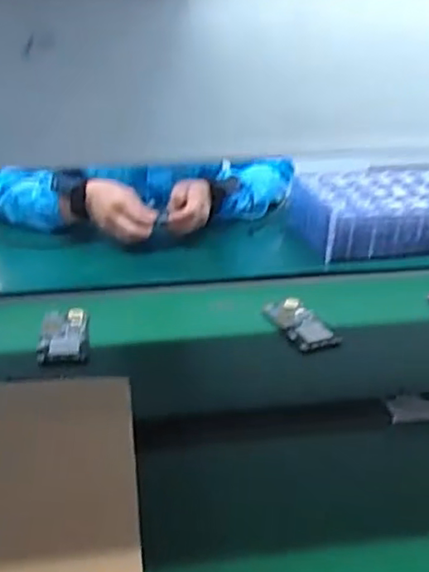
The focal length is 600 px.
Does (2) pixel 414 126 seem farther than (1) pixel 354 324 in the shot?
No

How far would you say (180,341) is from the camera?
0.849m

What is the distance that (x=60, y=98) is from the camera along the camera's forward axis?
7.31 inches

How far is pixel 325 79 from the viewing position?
20.3 cm

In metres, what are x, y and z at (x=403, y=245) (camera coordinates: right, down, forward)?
(0.324, -0.063, 1.090)

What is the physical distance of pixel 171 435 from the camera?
0.666 meters

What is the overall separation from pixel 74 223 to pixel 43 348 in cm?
36.8

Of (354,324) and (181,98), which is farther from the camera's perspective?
(354,324)

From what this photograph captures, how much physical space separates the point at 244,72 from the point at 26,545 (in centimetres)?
52.5

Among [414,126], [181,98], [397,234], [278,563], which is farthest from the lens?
[397,234]

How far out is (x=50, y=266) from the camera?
48.46 inches

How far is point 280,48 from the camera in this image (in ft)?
0.642

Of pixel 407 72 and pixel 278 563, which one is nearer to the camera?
pixel 407 72

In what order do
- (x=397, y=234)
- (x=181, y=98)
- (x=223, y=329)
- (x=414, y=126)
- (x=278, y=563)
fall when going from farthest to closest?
(x=397, y=234), (x=223, y=329), (x=278, y=563), (x=414, y=126), (x=181, y=98)

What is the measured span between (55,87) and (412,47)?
109 millimetres

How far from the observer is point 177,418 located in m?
0.688

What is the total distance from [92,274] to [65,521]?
0.661 m

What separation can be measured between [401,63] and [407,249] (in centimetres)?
93.3

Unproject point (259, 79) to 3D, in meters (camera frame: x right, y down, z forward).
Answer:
(0.013, -0.061, 0.196)

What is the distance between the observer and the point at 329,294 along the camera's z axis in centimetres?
97.5

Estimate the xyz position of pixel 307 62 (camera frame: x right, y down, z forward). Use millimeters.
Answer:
(28, -66, 200)

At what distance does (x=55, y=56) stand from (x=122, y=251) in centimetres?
100.9

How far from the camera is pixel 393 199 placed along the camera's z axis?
1108 millimetres
